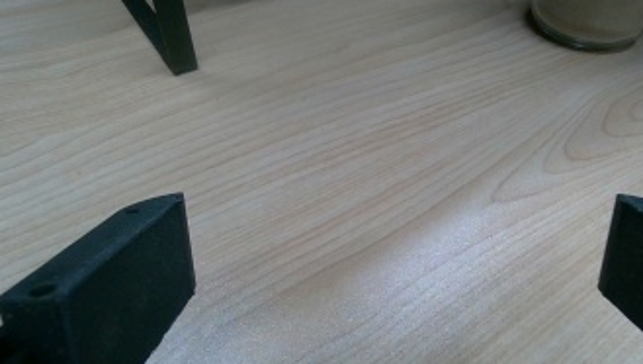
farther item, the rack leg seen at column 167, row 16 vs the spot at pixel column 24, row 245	The rack leg seen at column 167, row 16
